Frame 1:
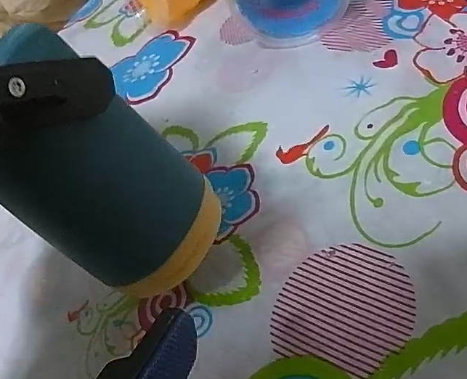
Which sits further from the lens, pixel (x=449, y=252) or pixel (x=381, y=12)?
pixel (x=381, y=12)
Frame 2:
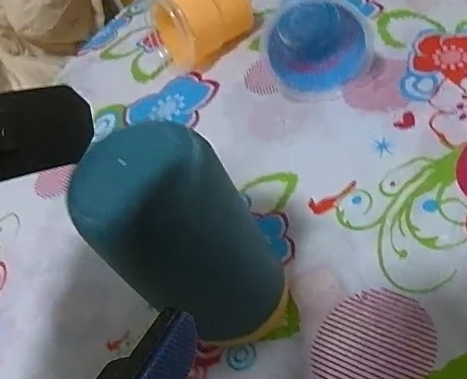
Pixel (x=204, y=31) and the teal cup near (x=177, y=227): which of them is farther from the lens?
pixel (x=204, y=31)
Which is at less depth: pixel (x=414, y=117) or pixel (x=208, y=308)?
pixel (x=208, y=308)
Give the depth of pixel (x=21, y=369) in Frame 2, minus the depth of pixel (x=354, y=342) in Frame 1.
3.7 in
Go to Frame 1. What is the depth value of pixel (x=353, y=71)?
about 9.7 in
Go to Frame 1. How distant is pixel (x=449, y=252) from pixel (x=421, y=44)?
about 5.5 in
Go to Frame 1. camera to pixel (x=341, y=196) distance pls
about 7.9 in
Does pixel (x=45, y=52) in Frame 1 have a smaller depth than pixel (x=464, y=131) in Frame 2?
yes
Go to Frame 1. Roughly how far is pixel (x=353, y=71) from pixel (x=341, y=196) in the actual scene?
about 3.4 in
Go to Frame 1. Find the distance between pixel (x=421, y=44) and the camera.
about 9.5 in
